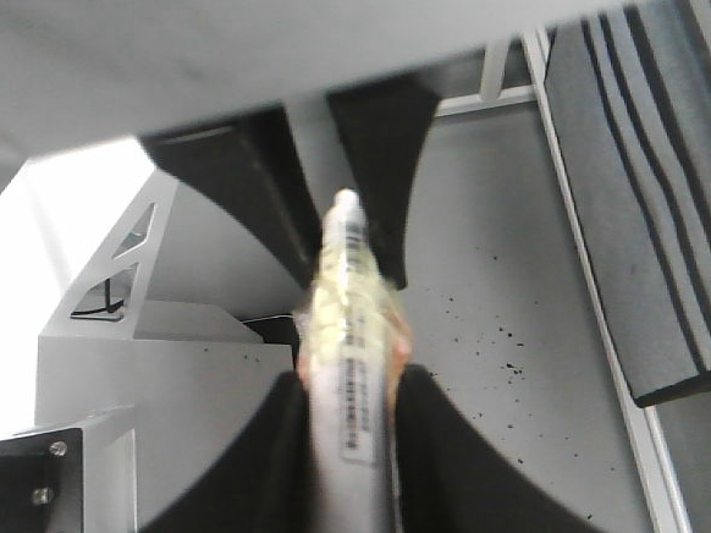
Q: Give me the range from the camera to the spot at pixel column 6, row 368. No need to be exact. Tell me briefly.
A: Looking through the camera, the spot at pixel column 6, row 368 is about 45 cm away.
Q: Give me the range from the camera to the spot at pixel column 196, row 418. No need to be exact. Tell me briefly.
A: Looking through the camera, the spot at pixel column 196, row 418 is about 62 cm away.
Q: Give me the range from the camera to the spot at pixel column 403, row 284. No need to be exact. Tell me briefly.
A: Looking through the camera, the spot at pixel column 403, row 284 is about 16 cm away.
